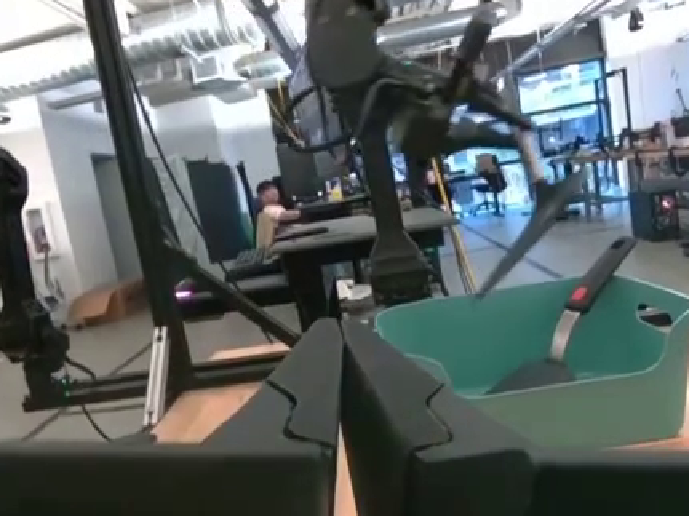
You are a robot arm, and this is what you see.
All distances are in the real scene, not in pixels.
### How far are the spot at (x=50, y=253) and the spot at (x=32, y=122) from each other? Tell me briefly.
Close to 1.27 m.

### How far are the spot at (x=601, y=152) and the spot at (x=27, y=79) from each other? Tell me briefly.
Close to 5.45 m.

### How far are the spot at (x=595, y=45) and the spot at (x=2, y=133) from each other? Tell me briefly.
Close to 5.83 m.

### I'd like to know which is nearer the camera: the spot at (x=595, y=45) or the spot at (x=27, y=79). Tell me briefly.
Closer: the spot at (x=27, y=79)

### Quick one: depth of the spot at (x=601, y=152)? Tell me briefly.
Roughly 5.34 m from the viewpoint.

